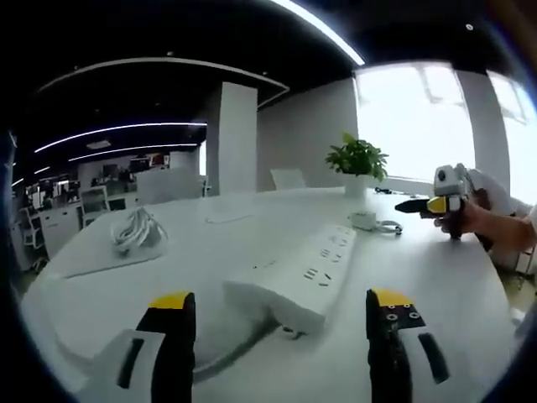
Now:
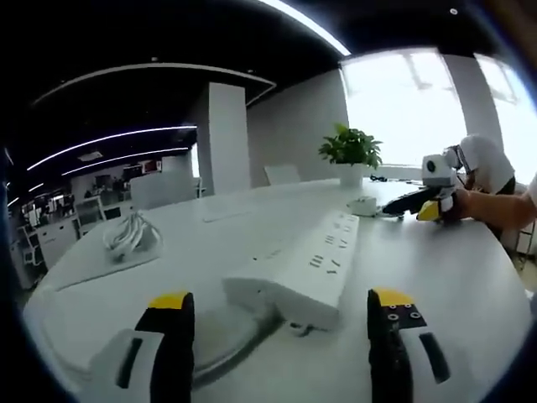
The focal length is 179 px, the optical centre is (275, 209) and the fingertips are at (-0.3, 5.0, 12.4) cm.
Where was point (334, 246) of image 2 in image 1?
[328, 260]
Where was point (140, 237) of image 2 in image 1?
[146, 234]
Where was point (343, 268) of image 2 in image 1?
[335, 281]
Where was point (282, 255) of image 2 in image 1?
[279, 265]
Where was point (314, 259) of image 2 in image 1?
[308, 271]
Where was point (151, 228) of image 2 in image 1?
[157, 226]
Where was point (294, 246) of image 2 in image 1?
[291, 257]
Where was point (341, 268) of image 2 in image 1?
[333, 281]
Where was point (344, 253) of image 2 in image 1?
[337, 267]
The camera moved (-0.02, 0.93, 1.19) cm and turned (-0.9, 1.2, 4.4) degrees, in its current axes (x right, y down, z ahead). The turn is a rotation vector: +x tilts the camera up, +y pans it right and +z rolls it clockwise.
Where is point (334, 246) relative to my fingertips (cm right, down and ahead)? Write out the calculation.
Match in image 1: (328, 260)
Lens distortion: small
Corrected for the turn = (328, 260) rotated by (0.9, -1.2, -4.4) degrees = (327, 253)
Shift in x = 327 − 334 = -7 px, too small to triangulate
Depth by eye ≈ 16.2 cm
Right of the camera ≈ 5.6 cm
Down from the camera ≈ 3.5 cm
Offset = (right, down, depth) − fingertips = (5.6, 3.5, 16.2) − (-0.3, 5.0, 12.4) = (5.9, -1.5, 3.8) cm
If I closed now, would that point be between the fingertips? no
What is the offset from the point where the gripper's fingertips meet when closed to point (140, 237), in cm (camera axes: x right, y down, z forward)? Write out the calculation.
Match in image 1: (146, 234)
Lens distortion: too large to triangulate
Depth by eye ≈ 22.8 cm
Right of the camera ≈ -22.1 cm
Down from the camera ≈ 4.5 cm
Offset = (right, down, depth) − fingertips = (-22.1, 4.5, 22.8) − (-0.3, 5.0, 12.4) = (-21.8, -0.5, 10.4) cm
If I closed now, would that point be between the fingertips? no
